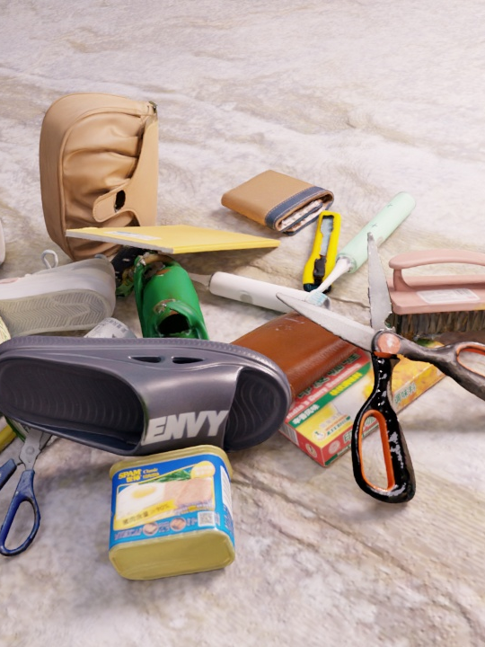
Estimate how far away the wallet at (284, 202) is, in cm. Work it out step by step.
Edges: (221, 203), (333, 196)
True size parallel to the image plane ≈ 13.6 cm
Size in the image = √((333 − 221)² + (203 − 196)²) = 112 px
Focal length ≈ 820 px
Depth = focal length × true size / size in the image = 820 × 13.6 / 112 = 99.6 cm
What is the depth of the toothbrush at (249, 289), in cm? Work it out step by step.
Edges: (190, 277), (328, 306)
True size parallel to the image plane ≈ 15.2 cm
Size in the image = √((328 − 190)² + (306 − 277)²) = 141 px
Depth = focal length × true size / size in the image = 820 × 15.2 / 141 = 88.4 cm
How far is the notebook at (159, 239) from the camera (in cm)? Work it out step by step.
Edges: (66, 231), (279, 243)
True size parallel to the image plane ≈ 23.5 cm
Size in the image = √((279 − 66)² + (243 − 231)²) = 213 px
Depth = focal length × true size / size in the image = 820 × 23.5 / 213 = 90.5 cm
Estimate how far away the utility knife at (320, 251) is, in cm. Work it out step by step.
Edges: (333, 211), (311, 290)
True size parallel to the image plane ≈ 9.0 cm
Size in the image = √((333 − 311)² + (290 − 211)²) = 82 px
Depth = focal length × true size / size in the image = 820 × 9.0 / 82 = 90.0 cm
